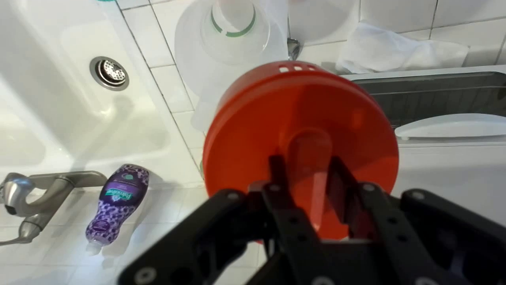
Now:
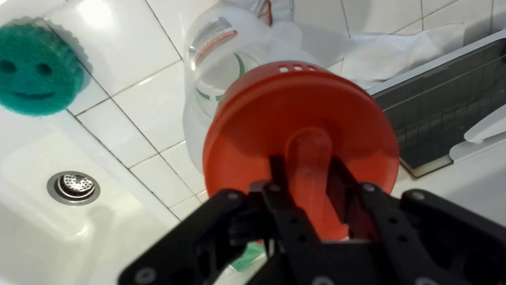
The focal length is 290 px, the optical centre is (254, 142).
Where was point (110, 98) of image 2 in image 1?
[150, 5]
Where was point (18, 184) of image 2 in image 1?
[69, 53]
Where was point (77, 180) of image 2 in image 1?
[114, 69]
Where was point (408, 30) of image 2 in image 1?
[414, 35]
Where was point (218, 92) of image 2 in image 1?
[230, 27]
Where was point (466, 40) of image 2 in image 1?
[467, 63]
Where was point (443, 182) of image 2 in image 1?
hidden
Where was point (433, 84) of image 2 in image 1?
[413, 89]
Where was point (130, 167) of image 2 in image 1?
[151, 67]
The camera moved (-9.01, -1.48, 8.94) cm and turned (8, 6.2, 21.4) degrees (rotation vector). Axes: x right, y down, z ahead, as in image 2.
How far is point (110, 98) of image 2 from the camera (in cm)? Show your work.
In image 1: (150, 5)
Lens distortion: small
With the camera's turn undone = (150, 5) rotated by (-8, -6.2, -21.4) degrees = (83, 97)
Shift in x = 83 - 110 = -27 px
Pixels from centre = 83 - 254 = -171 px
Depth = (focal length * move right - pixels from centre * move ahead) / shift = (290 * (-9.01) - (-171) * 8.94) / (-27) = (-2612.9 - (-1528.74)) / (-27) = -1084.16 / (-27) = 40.2 cm
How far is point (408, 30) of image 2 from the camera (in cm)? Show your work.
In image 1: (414, 35)
Lens distortion: small
With the camera's turn undone = (414, 35) rotated by (-8, -6.2, -21.4) degrees = (332, 42)
Shift in x = 332 - 408 = -76 px
Pixels from centre = 332 - 254 = 78 px
Depth = (focal length * move right - pixels from centre * move ahead) / shift = (290 * (-9.01) - 78 * 8.94) / (-76) = (-2612.9 - 697.32) / (-76) = -3310.22 / (-76) = 43.6 cm
